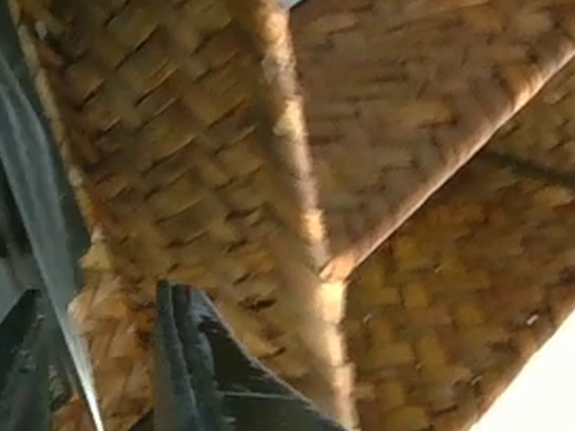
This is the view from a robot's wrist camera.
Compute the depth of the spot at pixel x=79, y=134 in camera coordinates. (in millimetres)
In this image, the depth of the spot at pixel x=79, y=134 is roughly 204 mm.
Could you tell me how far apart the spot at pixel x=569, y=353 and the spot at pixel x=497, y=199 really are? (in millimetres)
The spot at pixel x=569, y=353 and the spot at pixel x=497, y=199 sit about 272 mm from each other.
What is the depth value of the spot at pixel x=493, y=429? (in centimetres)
The range from the camera to the spot at pixel x=493, y=429 is 51.5 cm.
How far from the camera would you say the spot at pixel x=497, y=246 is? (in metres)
Relative to the camera, the spot at pixel x=497, y=246 sits at a depth of 0.307 m.
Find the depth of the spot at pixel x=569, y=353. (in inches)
The spot at pixel x=569, y=353 has a depth from the camera of 22.2 in.
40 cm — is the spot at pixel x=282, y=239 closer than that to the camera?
Yep
